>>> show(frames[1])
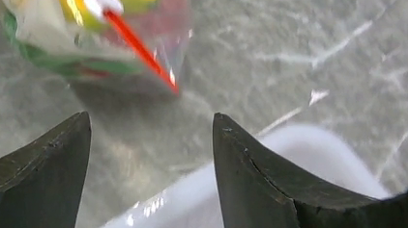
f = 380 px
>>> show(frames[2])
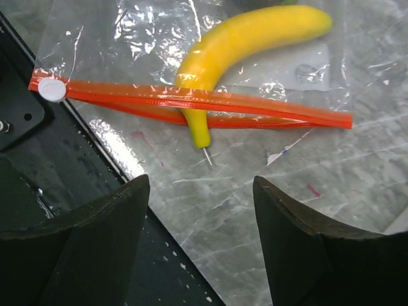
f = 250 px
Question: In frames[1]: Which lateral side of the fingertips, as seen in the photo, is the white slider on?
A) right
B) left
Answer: B

